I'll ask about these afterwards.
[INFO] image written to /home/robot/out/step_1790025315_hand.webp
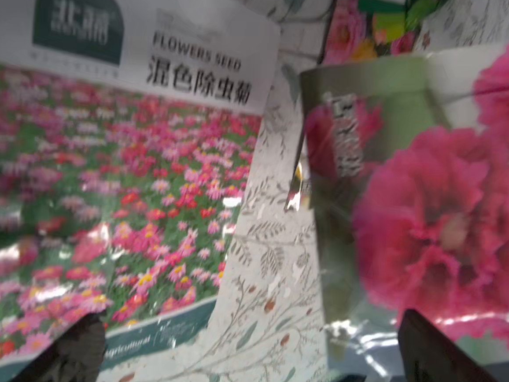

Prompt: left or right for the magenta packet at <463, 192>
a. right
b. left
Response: a

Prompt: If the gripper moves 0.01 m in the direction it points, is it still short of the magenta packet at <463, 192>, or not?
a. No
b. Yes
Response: b

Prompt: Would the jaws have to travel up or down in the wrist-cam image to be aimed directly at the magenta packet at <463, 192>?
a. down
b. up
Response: b

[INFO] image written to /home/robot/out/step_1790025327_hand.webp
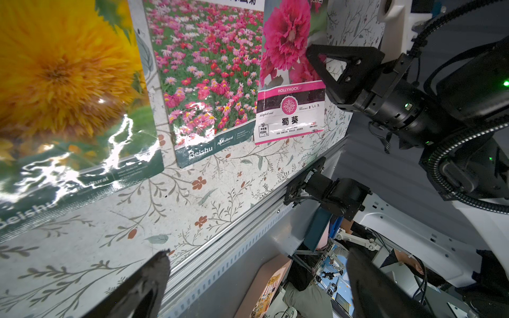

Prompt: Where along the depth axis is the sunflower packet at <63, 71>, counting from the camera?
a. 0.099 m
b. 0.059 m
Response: a

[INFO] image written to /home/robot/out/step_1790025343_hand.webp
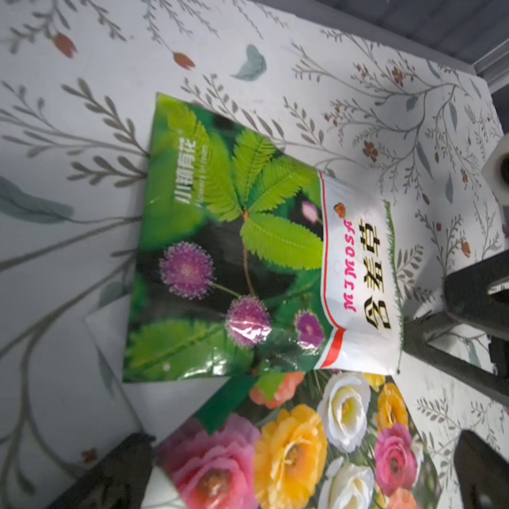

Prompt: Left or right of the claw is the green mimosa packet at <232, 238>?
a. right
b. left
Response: b

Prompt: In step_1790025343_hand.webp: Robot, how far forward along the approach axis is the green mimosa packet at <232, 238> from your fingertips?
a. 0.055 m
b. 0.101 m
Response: a

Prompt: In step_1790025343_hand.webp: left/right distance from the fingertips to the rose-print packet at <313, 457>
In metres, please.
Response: right by 0.008 m

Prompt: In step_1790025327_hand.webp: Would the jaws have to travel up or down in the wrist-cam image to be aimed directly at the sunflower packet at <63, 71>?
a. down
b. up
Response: b

